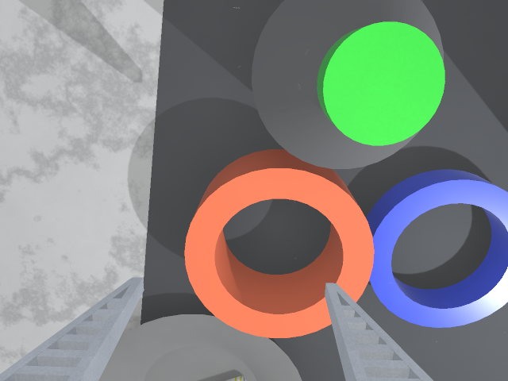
To center on the roll of tape near (284, 293), the arm must translate right.
To center on the bottle near (354, 78), the arm must translate right.
To center on the roll of tape near (459, 295), the arm must translate right.
